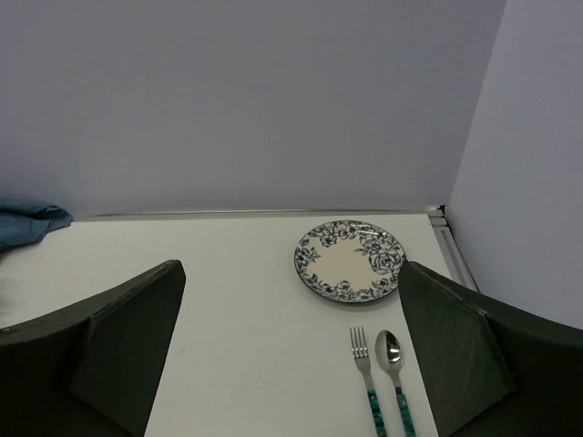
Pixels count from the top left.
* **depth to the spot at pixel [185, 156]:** 77.7cm
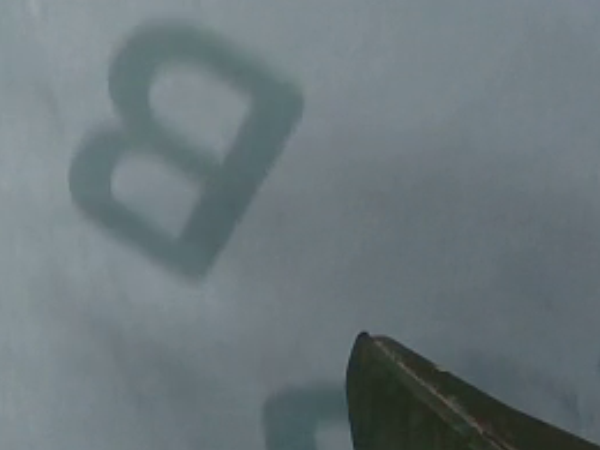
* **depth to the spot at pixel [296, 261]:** 22.3cm
